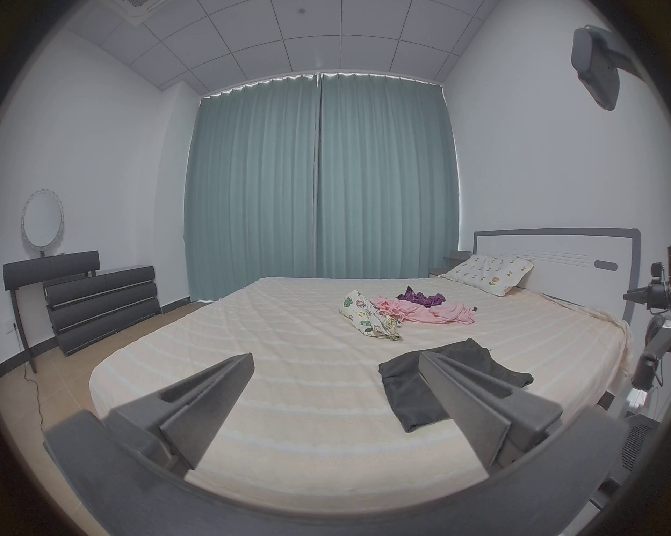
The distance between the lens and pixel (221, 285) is 195.8 centimetres.
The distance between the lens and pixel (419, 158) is 172.2 centimetres.
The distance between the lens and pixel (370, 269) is 189.7 centimetres.
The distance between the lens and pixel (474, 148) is 135.0 centimetres.
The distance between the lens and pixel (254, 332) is 56.3 centimetres.
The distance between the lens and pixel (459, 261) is 165.4 centimetres.
